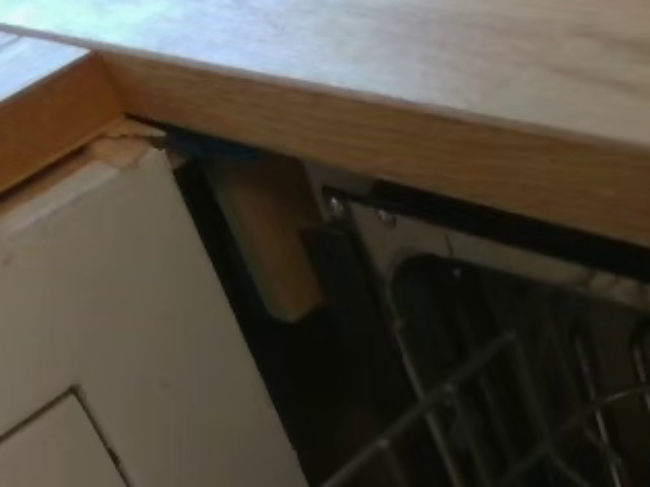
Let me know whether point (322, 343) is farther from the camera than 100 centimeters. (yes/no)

No

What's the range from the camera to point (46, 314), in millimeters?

423 millimeters

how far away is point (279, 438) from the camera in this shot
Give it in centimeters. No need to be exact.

49 centimeters

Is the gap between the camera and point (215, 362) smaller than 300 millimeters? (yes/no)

No

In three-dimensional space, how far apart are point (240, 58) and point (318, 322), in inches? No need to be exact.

6 inches

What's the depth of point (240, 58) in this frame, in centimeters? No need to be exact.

39 centimeters

